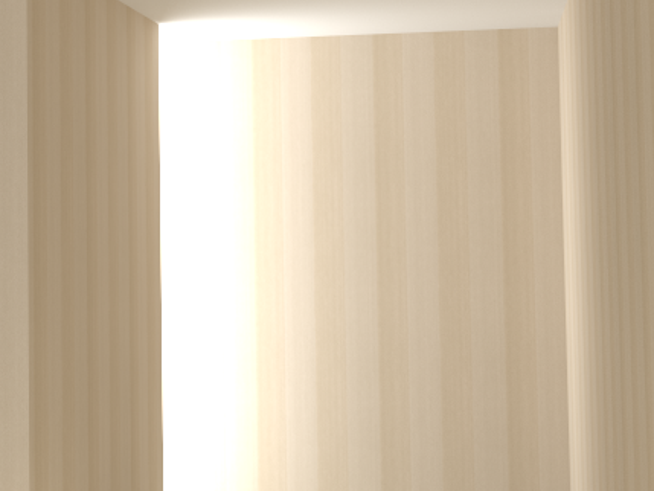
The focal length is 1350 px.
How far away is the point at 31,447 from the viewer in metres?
4.53

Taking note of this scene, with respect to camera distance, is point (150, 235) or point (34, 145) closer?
point (34, 145)

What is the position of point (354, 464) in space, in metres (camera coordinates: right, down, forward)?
(0.13, 1.10, 6.92)

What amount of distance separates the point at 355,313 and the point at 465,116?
3.72 feet

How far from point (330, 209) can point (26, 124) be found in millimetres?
2643

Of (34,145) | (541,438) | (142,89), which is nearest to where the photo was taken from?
(34,145)

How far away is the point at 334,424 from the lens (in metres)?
6.93

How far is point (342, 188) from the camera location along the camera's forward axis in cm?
690

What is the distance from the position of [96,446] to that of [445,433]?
217cm

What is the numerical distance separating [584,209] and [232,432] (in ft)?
8.26

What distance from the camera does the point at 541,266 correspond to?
680 cm

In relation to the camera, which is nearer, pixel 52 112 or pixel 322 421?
pixel 52 112

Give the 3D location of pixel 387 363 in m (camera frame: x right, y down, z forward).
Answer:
(0.30, 0.59, 6.89)

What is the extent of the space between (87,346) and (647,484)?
246cm

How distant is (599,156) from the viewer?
4.50 m

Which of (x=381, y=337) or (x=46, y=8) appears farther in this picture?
(x=381, y=337)

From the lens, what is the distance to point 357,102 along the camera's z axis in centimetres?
689

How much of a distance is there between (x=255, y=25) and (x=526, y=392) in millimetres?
2245

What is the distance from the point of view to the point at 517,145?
22.3ft

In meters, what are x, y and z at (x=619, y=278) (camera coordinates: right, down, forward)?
(0.83, 0.09, 3.95)

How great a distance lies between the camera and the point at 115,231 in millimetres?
5576

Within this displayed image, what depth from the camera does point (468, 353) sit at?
6.85 meters

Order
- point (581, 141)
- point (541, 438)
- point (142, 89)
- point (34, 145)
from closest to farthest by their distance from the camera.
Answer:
1. point (34, 145)
2. point (581, 141)
3. point (142, 89)
4. point (541, 438)
